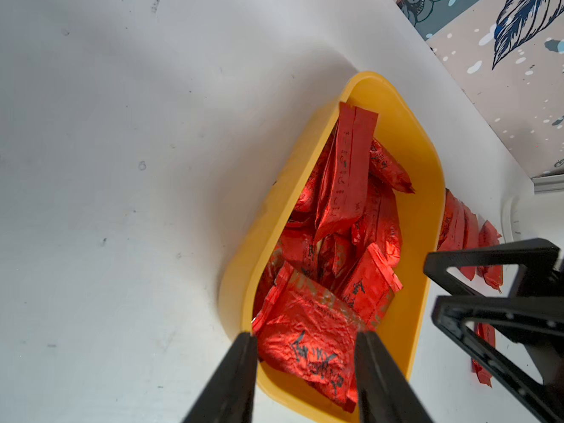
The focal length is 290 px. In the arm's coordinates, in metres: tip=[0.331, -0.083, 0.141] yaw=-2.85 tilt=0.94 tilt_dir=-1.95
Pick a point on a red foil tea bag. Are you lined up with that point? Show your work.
Red foil tea bag: at (371, 286)
Spot straight below the gripper: (184, 294)
Gap right in the image ≈ 0.145 m
Gap up in the image ≈ -0.003 m
Image right, in the arm's axes = (cos(yaw), sin(yaw)) = (cos(-2.85), sin(-2.85)) = (-0.958, -0.287)
Image up, in the arm's axes = (-sin(yaw), cos(yaw)) = (0.287, -0.958)
Move = gap right × image right + gap up × image up = 0.145 × (-0.958, -0.287) + (-0.003) × (0.287, -0.958) = (-0.140, -0.039) m
Target = tip + move = (0.331, -0.083) + (-0.140, -0.039) = (0.191, -0.122) m
Distance to move = √((-0.140)² + (-0.039)²) = 0.145 m
Lined up (within 0.02 m)? 0.145 ≥ 0.02, so no
